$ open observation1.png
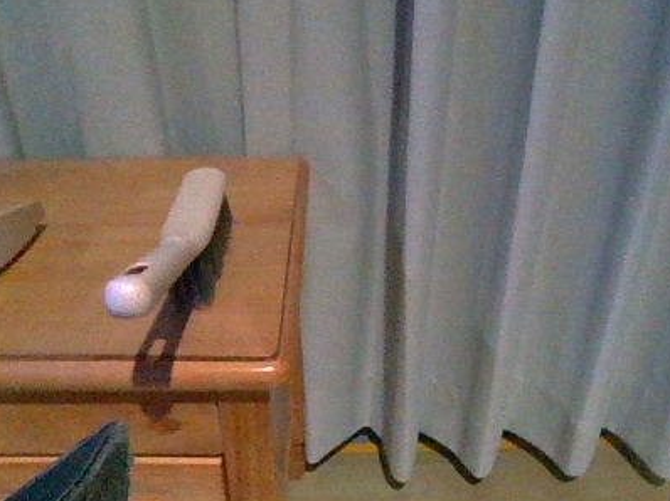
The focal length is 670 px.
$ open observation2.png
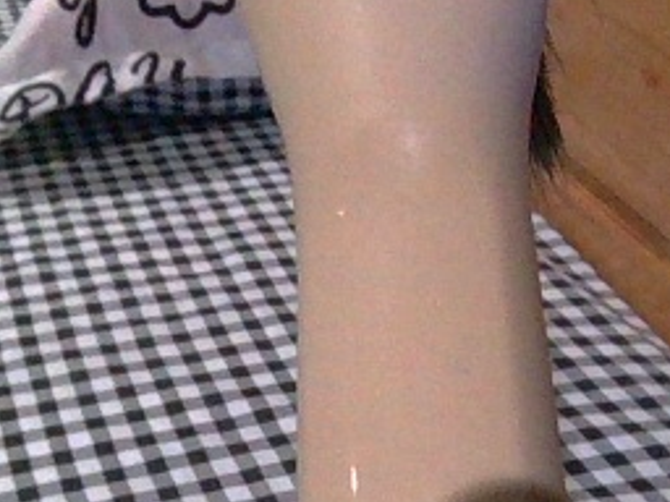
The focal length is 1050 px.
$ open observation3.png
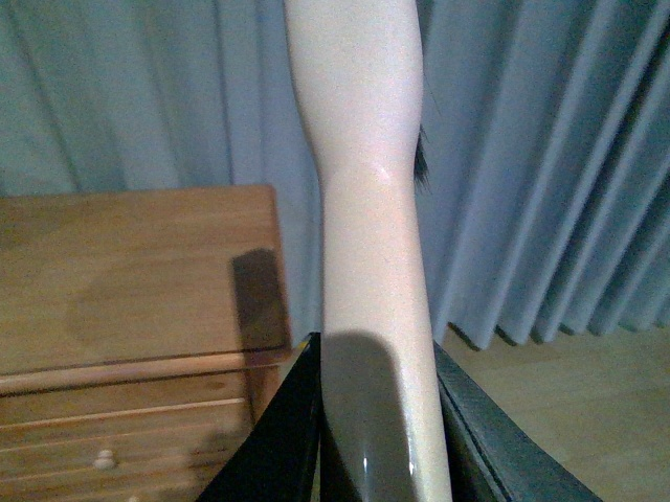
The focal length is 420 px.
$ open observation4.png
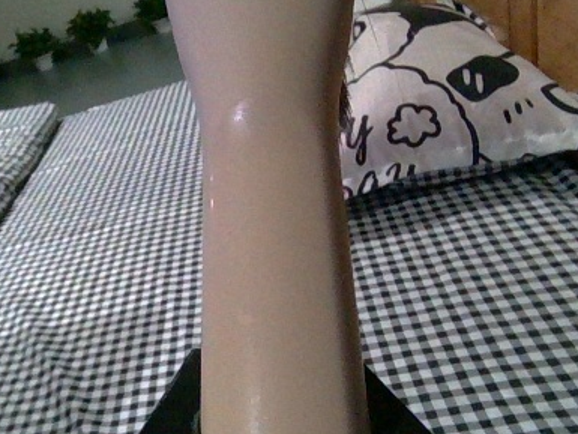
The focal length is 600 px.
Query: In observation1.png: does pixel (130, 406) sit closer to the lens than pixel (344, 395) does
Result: Yes
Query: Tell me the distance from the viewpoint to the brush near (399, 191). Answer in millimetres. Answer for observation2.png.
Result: 93mm
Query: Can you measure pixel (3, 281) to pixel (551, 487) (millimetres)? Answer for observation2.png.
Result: 602mm
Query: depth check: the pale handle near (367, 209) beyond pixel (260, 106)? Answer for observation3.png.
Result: No
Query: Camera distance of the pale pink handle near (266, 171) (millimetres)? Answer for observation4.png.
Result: 93mm
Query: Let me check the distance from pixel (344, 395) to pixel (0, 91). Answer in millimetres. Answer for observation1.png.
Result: 617mm
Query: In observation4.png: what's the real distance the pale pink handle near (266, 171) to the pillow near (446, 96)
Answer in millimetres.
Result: 775mm
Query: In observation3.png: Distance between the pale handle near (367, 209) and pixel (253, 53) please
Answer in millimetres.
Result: 680mm
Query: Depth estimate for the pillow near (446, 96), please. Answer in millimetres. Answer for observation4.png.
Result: 823mm
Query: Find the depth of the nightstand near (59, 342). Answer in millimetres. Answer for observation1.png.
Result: 471mm
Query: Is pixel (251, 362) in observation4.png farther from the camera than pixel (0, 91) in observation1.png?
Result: No
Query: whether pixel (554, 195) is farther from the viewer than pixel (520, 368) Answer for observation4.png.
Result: Yes
